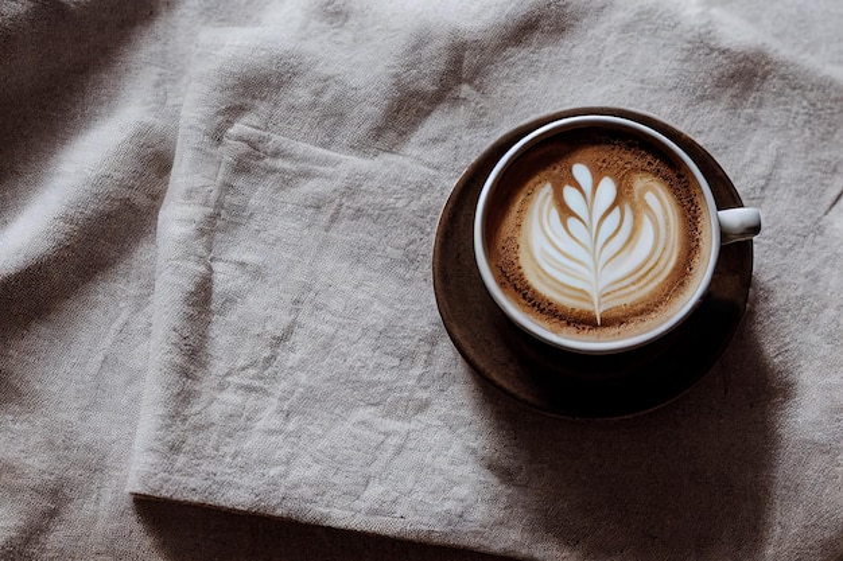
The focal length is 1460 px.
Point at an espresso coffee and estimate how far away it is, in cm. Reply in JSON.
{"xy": [599, 234], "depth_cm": 62.5}
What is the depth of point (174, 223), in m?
0.683
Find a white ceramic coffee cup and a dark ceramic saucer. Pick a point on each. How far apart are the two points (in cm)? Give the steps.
White ceramic coffee cup: pixel (719, 236), depth ≈ 62.0 cm
Dark ceramic saucer: pixel (574, 369), depth ≈ 64.9 cm
Offset in the image plane ≈ 8.3 cm
Depth offset = 64.9 - 62.0 = 2.9 cm
Total distance = sqrt(offset in the image plane^2 + depth offset^2) = sqrt(8.3^2 + 2.9^2) = 8.8 cm
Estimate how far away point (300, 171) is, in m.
0.691
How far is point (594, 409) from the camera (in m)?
0.644
